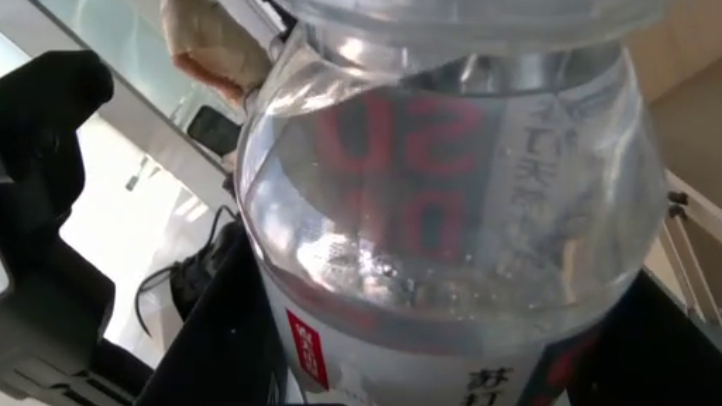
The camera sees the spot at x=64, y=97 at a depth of 19.7 centimetres.
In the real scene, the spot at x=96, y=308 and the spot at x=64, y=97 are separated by 11.8 centimetres, point to point.
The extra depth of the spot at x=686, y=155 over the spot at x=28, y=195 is 50.5 centimetres.
